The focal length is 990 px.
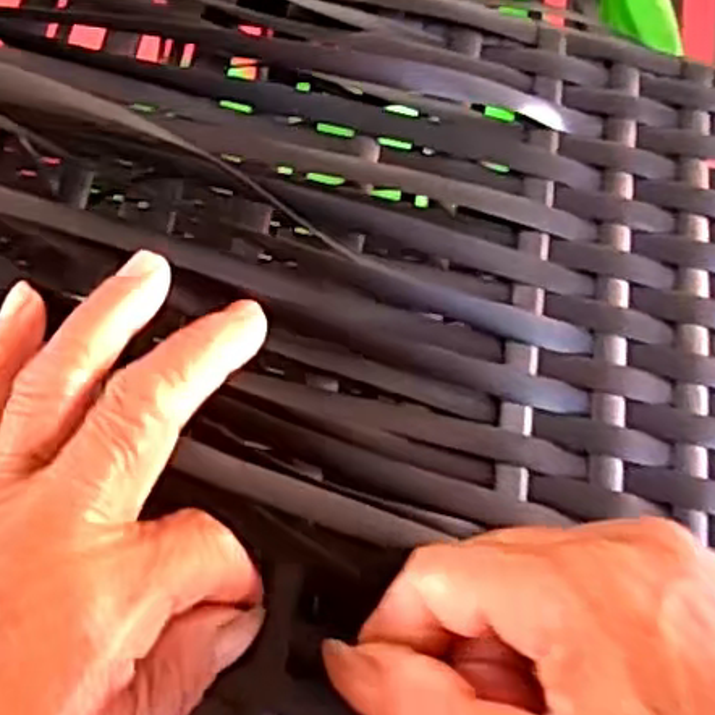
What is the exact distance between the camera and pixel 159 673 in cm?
23.3

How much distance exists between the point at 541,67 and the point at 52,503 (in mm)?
205

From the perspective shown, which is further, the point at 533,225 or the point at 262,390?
the point at 533,225

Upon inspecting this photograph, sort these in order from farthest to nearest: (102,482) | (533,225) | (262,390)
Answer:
(533,225) > (262,390) > (102,482)

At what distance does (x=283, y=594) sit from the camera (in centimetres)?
26.9

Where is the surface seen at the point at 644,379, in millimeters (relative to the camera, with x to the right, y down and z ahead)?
(80, 3, 305)

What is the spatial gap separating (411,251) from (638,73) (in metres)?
0.103

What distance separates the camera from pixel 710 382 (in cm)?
31.2

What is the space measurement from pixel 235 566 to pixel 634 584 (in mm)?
90

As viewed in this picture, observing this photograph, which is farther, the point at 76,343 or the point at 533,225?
the point at 533,225

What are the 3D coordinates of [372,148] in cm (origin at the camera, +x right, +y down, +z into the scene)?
(0.4, -6.5, 30.2)

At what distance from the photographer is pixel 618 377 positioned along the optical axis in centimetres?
30.4

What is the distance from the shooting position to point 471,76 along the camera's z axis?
0.312 meters

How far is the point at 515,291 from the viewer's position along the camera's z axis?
0.988ft

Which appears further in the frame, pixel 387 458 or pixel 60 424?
pixel 387 458

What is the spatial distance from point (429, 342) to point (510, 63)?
3.85 inches

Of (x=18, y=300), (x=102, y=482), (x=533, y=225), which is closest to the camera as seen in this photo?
(x=102, y=482)

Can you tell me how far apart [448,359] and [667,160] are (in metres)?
0.099

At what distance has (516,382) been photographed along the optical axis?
296mm

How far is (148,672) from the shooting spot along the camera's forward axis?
9.11 inches

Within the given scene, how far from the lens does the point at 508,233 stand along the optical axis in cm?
30.6

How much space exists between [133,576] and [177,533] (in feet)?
0.065

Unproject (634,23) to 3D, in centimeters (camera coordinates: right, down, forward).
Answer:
(15.0, -18.4, 54.3)
